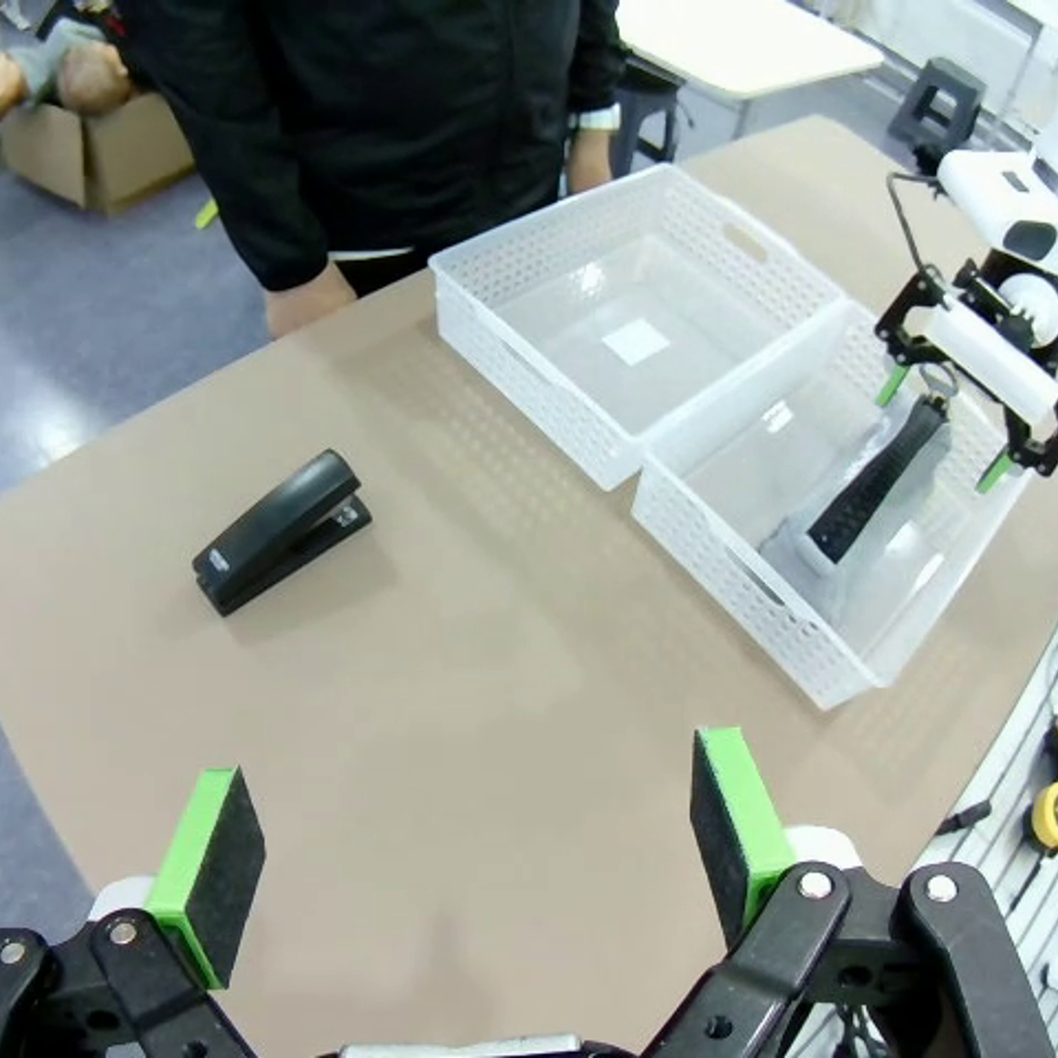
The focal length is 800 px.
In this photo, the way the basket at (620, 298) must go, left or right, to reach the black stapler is left.
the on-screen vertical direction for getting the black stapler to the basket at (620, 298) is up
